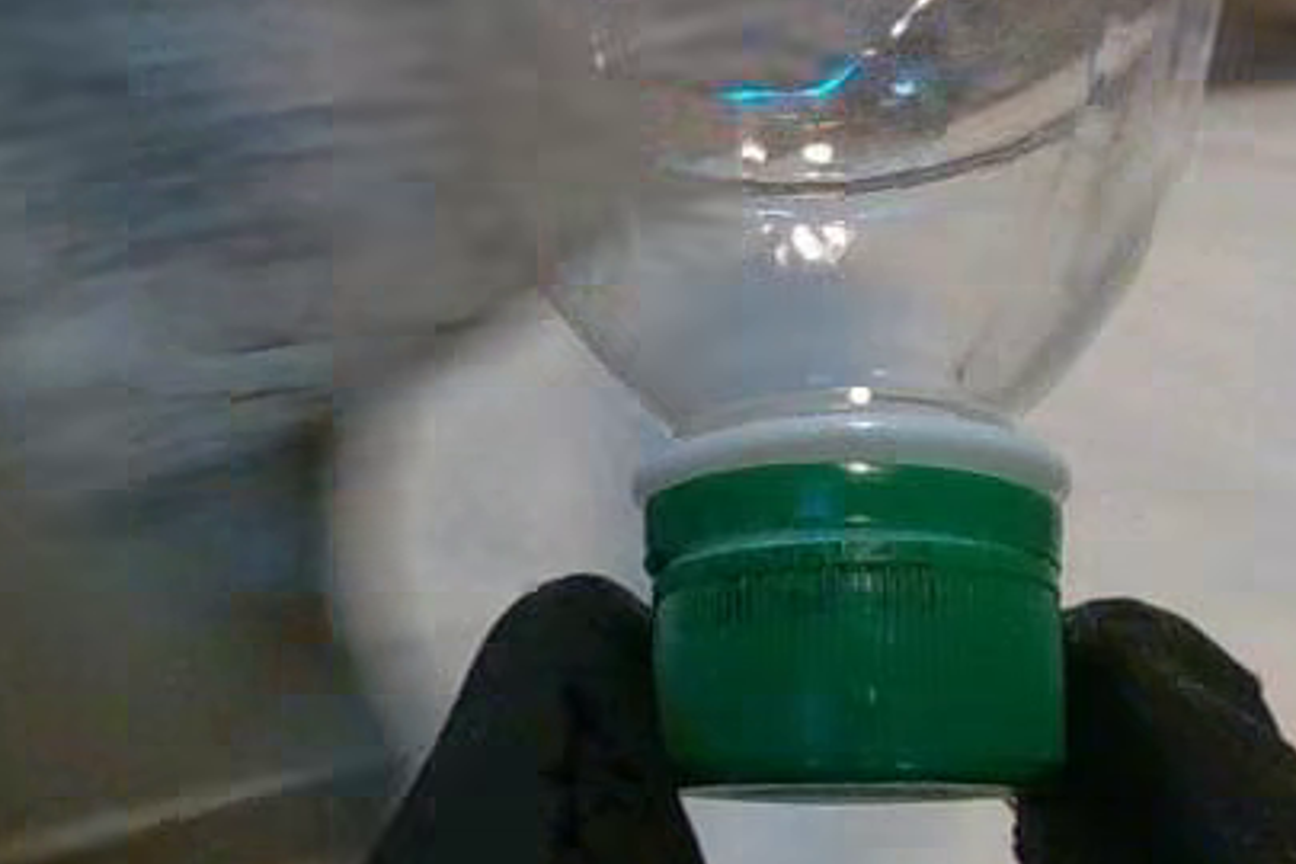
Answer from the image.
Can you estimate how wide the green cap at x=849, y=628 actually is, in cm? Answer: I'd put it at 2.5 cm.
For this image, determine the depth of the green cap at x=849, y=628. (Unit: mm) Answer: Roughly 77 mm.
